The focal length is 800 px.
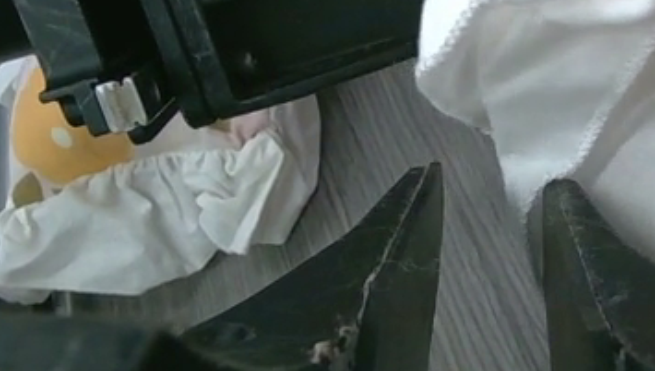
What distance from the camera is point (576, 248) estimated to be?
10.0 centimetres

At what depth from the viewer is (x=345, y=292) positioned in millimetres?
91

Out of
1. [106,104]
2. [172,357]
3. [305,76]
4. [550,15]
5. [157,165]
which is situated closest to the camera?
[172,357]

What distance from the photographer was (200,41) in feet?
0.523

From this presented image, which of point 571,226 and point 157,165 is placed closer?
point 571,226

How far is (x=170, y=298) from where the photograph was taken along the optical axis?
0.341m

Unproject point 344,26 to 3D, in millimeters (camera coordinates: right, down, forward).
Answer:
(4, -34, 173)

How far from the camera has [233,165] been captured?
0.299 metres

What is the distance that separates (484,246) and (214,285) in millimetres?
118

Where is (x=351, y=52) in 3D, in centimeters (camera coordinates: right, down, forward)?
(0.5, -2.9, 17.4)

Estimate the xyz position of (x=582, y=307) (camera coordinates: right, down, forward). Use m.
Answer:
(0.027, 0.013, 0.084)

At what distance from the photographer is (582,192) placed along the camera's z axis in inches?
4.91

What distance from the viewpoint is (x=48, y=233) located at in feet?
1.109

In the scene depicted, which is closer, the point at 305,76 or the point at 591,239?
the point at 591,239

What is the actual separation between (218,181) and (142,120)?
0.506 feet

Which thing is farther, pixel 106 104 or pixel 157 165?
pixel 157 165

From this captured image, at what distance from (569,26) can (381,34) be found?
7.6cm

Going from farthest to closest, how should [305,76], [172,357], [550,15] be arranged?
[305,76] > [550,15] > [172,357]

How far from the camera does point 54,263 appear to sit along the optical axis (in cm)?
33.6

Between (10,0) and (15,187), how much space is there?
0.216 metres

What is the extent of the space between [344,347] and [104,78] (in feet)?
0.302

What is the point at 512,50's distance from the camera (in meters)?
0.108

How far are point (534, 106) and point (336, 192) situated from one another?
0.638 feet
